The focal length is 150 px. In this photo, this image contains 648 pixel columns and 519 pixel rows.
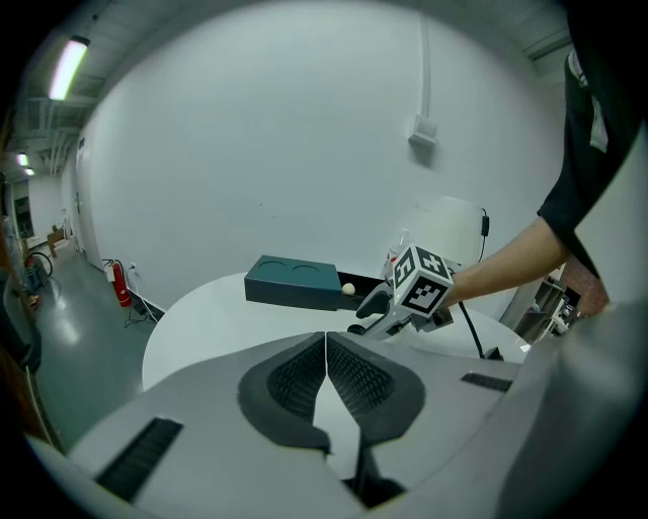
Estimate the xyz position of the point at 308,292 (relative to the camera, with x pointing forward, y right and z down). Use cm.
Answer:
(36.8, -3.7, 8.3)

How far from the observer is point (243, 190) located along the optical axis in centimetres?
51.9

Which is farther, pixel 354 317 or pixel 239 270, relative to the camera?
pixel 239 270

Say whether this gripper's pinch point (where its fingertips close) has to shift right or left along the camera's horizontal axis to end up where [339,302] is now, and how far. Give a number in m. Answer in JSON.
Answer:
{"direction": "right", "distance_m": 0.036}

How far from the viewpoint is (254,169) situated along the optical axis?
0.490 meters

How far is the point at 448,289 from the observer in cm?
17.7

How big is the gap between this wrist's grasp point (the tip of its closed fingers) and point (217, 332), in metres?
0.289

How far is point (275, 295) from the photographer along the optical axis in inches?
14.46

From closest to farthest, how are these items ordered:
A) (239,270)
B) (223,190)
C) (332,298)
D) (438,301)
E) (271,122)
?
(438,301) < (332,298) < (271,122) < (223,190) < (239,270)

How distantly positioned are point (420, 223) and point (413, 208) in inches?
2.58

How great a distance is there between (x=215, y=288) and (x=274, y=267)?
188 mm

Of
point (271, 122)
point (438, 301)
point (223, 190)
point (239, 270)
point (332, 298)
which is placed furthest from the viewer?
point (239, 270)

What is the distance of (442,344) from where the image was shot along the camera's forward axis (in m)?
0.315

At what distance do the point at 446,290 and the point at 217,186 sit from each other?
772mm

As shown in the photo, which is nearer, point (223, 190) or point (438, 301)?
point (438, 301)

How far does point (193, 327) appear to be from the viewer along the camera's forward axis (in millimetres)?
251

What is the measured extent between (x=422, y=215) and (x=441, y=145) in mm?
281

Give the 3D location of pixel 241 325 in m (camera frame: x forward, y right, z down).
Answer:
(0.294, -0.177, 0.146)

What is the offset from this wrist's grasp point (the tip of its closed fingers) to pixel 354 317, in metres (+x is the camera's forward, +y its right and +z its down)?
(0.275, 0.076, 0.103)

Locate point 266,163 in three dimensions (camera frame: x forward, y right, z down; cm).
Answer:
(48.0, -20.3, -34.2)

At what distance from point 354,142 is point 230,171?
474 mm

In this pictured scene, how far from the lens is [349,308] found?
0.406 m

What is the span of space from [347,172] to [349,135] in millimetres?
132

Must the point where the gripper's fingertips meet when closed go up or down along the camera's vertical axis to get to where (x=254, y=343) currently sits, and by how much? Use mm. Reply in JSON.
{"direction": "down", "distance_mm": 113}

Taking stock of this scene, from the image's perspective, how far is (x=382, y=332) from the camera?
249 mm

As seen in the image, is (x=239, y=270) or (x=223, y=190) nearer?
(x=223, y=190)

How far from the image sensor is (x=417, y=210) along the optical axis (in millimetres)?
496
